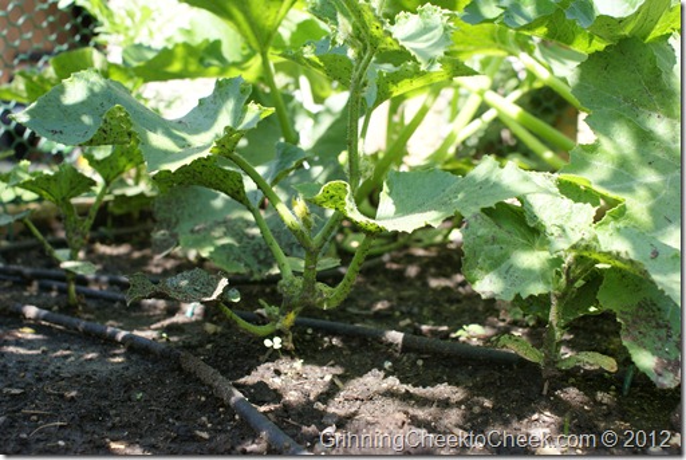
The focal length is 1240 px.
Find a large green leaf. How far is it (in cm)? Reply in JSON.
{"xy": [635, 152], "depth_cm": 115.8}
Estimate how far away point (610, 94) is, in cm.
118.1
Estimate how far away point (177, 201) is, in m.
1.498
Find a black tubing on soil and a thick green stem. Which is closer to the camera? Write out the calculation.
Black tubing on soil: pixel (353, 329), depth ≈ 132.3 cm
Thick green stem: pixel (355, 118), depth ≈ 115.0 cm
Comparison: 115.0 < 132.3
Answer: thick green stem
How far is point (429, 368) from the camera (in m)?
1.236
